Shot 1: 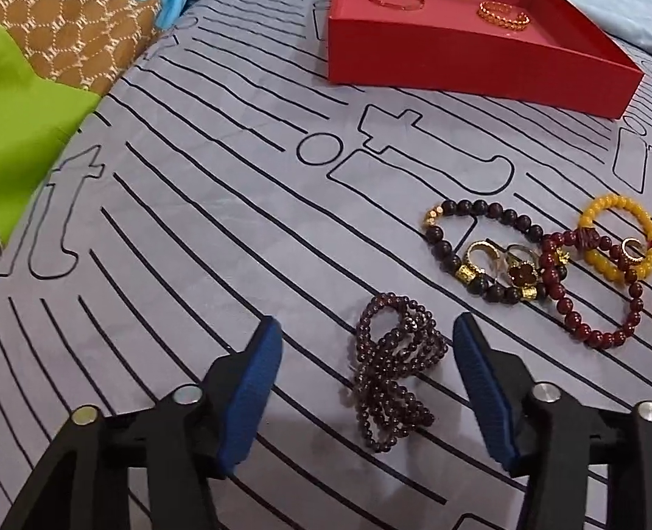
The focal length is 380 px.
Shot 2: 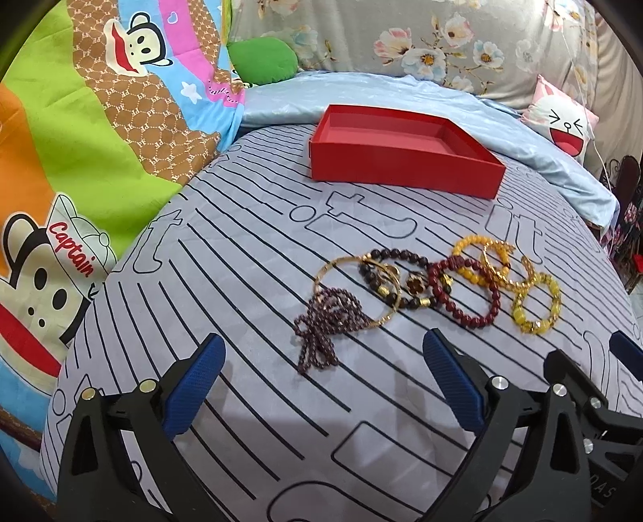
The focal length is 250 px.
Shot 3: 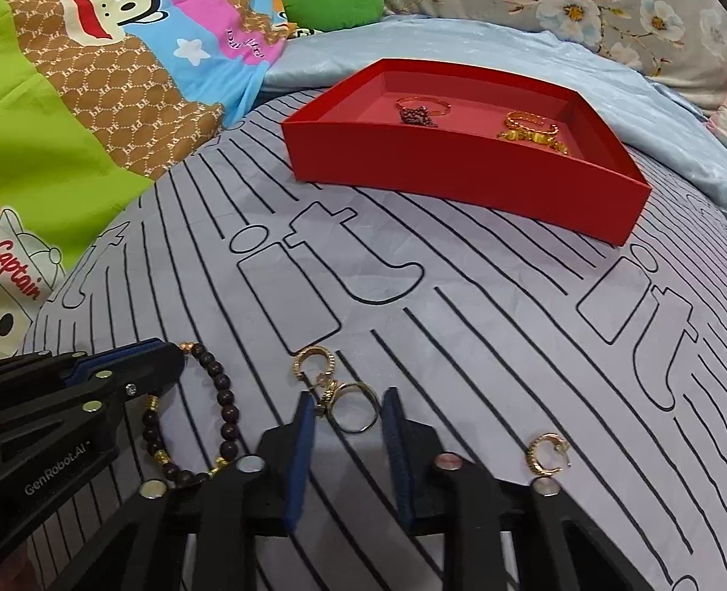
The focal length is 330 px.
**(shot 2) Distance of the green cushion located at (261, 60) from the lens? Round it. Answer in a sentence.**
The distance from the camera to the green cushion located at (261, 60) is 29 inches.

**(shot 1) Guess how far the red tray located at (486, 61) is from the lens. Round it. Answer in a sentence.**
The z-distance from the camera to the red tray located at (486, 61) is 8 inches.

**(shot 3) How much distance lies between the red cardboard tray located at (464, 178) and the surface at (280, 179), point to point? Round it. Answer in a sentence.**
The 3D distance between the red cardboard tray located at (464, 178) and the surface at (280, 179) comes to 5 inches.

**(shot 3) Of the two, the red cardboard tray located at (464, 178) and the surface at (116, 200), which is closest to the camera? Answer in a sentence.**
Comparing the red cardboard tray located at (464, 178) with the surface at (116, 200), the nearer to the camera is the red cardboard tray located at (464, 178).

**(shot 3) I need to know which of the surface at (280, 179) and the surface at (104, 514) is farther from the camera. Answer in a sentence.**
When the surface at (280, 179) and the surface at (104, 514) are compared by camera distance, the farther is the surface at (280, 179).

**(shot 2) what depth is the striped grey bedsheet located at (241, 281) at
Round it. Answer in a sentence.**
The picture puts the striped grey bedsheet located at (241, 281) at a depth of 7 inches.

